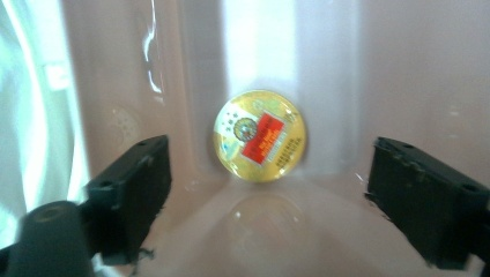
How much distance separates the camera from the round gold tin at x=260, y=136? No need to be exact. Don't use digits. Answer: Nineteen centimetres
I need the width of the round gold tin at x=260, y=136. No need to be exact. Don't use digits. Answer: Seven centimetres
